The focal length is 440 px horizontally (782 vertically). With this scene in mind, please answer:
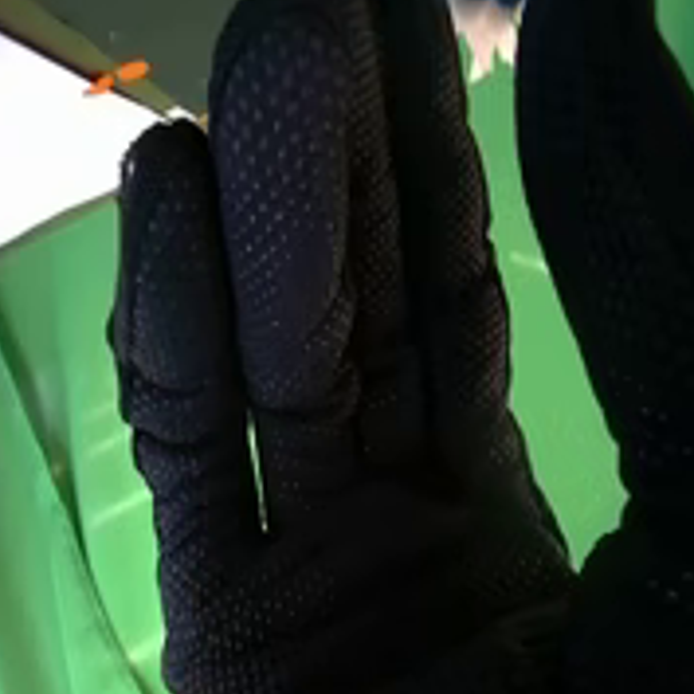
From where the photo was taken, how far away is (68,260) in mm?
804

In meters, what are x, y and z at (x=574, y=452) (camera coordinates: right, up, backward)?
(0.453, -0.119, -0.891)

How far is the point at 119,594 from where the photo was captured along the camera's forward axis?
34.41 inches

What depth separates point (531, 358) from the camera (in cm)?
85.9

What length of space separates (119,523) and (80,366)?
188mm

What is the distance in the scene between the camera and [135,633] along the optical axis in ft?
2.91

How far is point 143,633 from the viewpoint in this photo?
890mm

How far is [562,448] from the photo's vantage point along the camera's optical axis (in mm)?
885

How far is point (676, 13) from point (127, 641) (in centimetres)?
126.4

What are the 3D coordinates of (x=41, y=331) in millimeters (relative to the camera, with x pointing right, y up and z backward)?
(-571, 16, -809)

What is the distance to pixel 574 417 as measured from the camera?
886 millimetres

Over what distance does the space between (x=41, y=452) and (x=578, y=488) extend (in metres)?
1.05

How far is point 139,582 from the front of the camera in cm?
88.0

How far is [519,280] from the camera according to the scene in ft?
2.75

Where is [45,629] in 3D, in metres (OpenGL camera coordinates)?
(-0.603, -0.317, -0.866)
